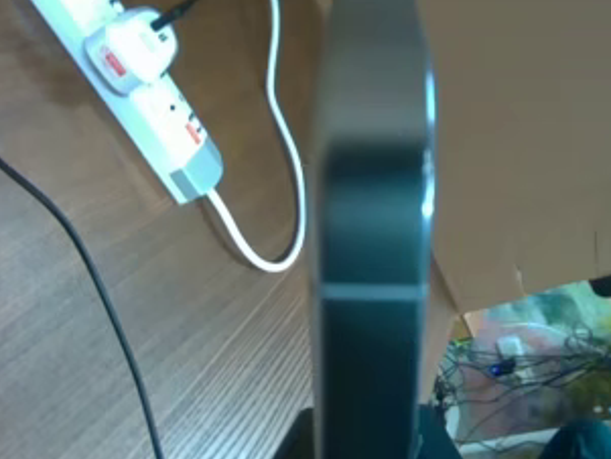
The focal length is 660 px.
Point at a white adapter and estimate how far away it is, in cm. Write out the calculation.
Position in the image: (124, 53)
Edge pixels: (99, 96), (175, 41)
Span in the image = √((175 − 99)² + (96 − 41)²) = 94 px
Real span ≈ 7.0 cm
Depth = focal length × real span / span in the image = 660 × 7.0 / 94 = 49.1 cm
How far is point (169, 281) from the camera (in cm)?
50.9
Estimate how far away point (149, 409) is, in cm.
44.8
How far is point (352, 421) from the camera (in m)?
0.062
